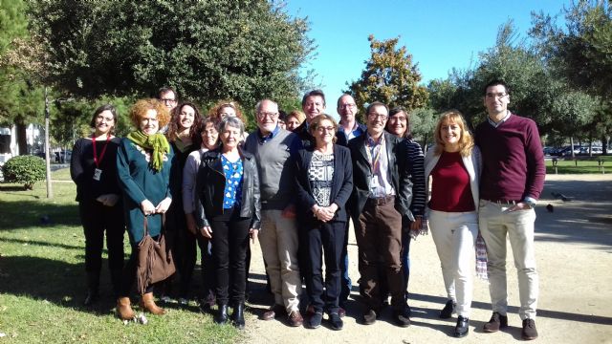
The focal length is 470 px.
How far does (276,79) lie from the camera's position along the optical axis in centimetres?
870

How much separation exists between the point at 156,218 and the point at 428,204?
105 inches

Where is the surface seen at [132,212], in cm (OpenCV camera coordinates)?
(-165, 39, 450)

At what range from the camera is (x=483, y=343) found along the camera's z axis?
13.7 ft

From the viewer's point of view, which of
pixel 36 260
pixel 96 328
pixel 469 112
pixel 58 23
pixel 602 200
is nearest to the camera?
pixel 96 328

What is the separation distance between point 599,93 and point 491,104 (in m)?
10.3

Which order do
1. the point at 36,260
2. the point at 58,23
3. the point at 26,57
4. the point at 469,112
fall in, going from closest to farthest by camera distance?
the point at 36,260 < the point at 58,23 < the point at 26,57 < the point at 469,112

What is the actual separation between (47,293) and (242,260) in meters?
2.56

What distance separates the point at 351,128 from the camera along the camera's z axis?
5215 millimetres

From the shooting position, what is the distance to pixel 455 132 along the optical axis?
4301 mm

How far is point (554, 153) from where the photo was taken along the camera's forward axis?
59.6 meters

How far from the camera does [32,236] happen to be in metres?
8.73

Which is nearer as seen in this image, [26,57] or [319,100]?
[319,100]

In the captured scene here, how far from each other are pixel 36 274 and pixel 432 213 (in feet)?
16.8

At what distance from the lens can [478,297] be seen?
5.40 m

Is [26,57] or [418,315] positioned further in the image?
[26,57]

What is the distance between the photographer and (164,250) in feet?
15.4

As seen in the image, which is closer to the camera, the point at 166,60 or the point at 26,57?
the point at 166,60

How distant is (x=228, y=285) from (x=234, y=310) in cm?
25

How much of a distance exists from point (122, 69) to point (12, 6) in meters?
10.6

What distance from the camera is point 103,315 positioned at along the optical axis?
4.75 meters

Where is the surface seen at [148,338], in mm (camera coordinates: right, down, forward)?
(-1401, 1486, 4230)

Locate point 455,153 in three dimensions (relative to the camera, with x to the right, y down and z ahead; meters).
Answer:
(1.38, -0.17, 4.38)
